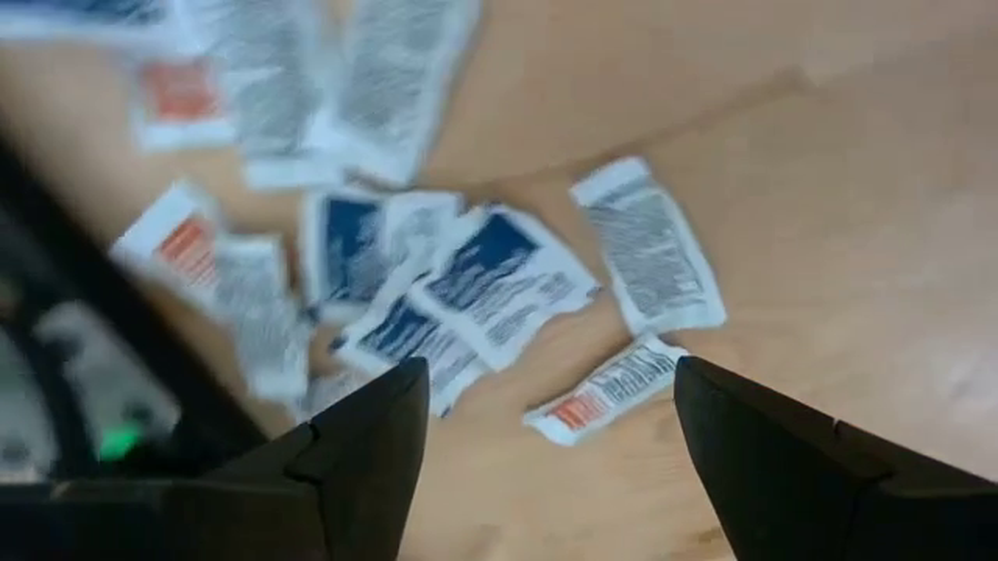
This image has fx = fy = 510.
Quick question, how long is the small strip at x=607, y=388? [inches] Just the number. 2.4
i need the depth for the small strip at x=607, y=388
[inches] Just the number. 7.0
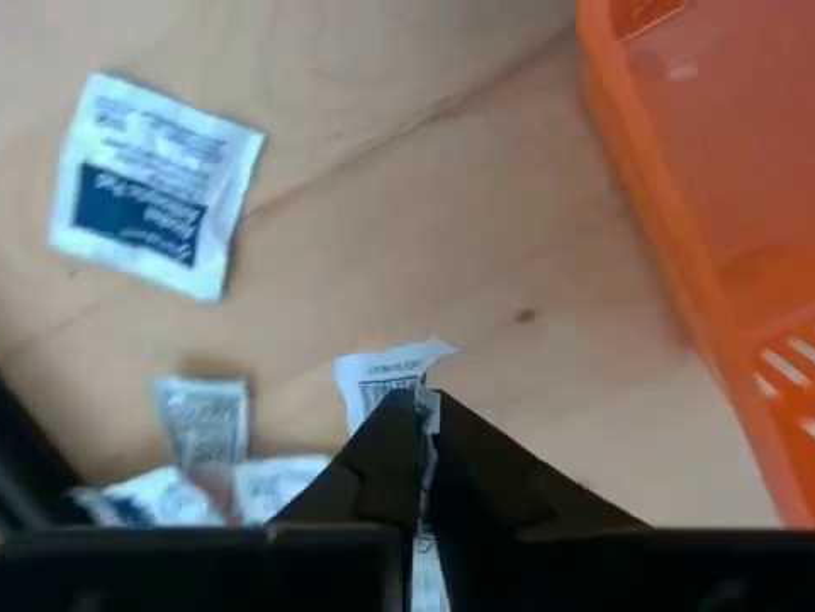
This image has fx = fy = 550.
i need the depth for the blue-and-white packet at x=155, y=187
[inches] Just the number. 5.5
